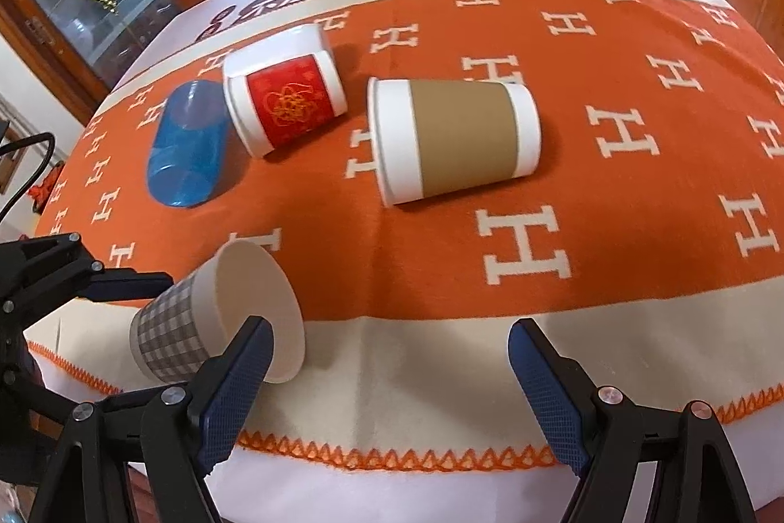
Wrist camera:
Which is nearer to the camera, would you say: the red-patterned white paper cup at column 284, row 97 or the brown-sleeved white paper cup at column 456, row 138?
the brown-sleeved white paper cup
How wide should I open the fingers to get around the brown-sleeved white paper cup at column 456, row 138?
60 millimetres
